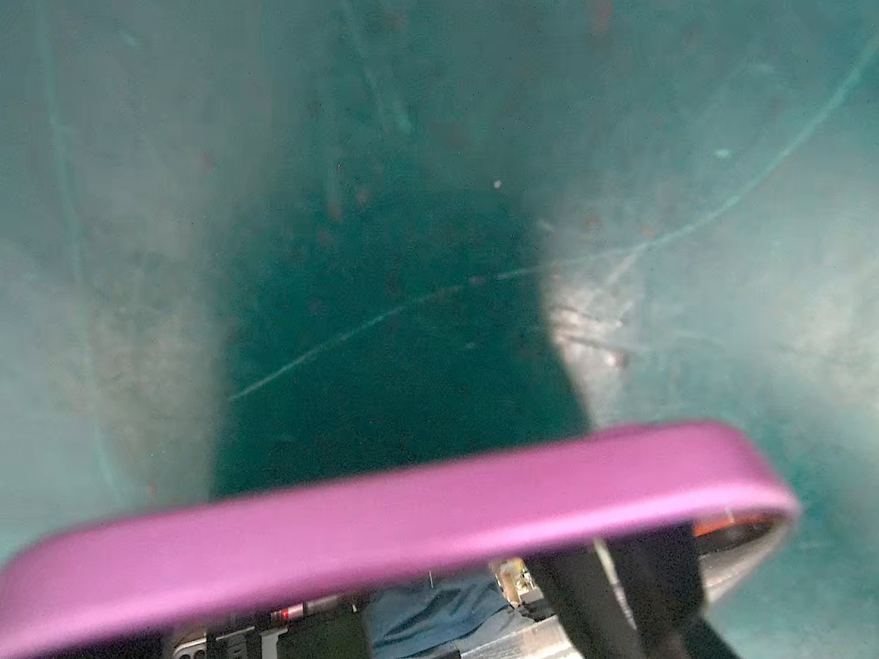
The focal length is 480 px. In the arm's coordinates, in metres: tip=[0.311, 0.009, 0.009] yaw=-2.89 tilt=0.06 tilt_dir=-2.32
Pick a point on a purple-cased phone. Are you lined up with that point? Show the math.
Purple-cased phone: at (205, 577)
Going straight down, the gripper lands at: (392, 536)
Error right in the image ≈ -0.016 m
Error up in the image ≈ 0.054 m (as if seen from straight overhead; perspective puts the point's pixel below the landing spot)
Image right, in the arm's axes = (cos(yaw), sin(yaw)) = (cos(-2.89), sin(-2.89)) = (-0.969, -0.249)
Image up, in the arm's axes = (-sin(yaw), cos(yaw)) = (0.249, -0.969)
Move = error right * image right + error up * image up = -0.016 * (-0.969, -0.249) + 0.054 * (0.249, -0.969) = (0.029, -0.048) m
Goal = tip + move = (0.311, 0.009) + (0.029, -0.048) = (0.340, -0.039) m
Length of the move = sqrt(0.029^2 + (-0.048)^2) = 0.056 m
Lined up (within 0.02 m)? 0.056 >= 0.02, so no
